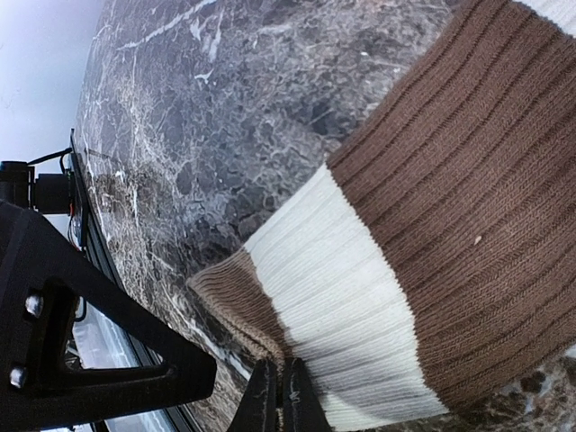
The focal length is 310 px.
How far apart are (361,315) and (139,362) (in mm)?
229

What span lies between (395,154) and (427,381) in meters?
0.06

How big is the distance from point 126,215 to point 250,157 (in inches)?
6.08

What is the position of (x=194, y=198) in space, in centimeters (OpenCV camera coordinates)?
(-3.9, -0.8, 13.9)

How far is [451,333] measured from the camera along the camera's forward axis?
0.198 feet

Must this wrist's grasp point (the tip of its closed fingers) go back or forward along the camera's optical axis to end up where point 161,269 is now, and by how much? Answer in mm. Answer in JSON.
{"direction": "forward", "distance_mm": 77}

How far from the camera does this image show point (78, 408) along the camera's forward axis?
6.4cm

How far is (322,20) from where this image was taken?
0.08 meters

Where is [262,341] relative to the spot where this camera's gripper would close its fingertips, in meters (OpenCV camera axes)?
(-0.006, -0.010, 0.003)

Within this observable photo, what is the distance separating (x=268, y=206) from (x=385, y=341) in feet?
0.19

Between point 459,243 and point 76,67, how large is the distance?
672mm

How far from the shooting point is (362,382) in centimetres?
7.7

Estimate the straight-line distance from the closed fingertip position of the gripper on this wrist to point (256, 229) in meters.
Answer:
0.05

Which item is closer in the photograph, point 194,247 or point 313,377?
point 313,377

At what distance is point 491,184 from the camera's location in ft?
0.18

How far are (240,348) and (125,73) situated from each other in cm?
24.7

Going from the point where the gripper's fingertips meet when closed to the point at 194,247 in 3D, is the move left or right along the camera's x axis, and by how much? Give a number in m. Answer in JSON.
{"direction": "left", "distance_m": 0.040}

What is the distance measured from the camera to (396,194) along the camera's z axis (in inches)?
2.83

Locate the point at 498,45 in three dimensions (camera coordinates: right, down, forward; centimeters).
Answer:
(5.0, -3.9, 5.1)

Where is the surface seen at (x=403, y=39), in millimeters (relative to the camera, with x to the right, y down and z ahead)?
(32, -46, 66)

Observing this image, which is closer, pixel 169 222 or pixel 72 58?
pixel 169 222

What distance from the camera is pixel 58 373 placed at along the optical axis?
3.56 inches

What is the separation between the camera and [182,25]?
15.2 centimetres

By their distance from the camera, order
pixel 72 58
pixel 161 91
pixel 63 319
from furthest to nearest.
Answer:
pixel 72 58 → pixel 161 91 → pixel 63 319

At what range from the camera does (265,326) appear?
0.325ft

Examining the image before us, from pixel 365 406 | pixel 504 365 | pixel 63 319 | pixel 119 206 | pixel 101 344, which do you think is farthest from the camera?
pixel 101 344

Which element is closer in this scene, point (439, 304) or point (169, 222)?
point (439, 304)
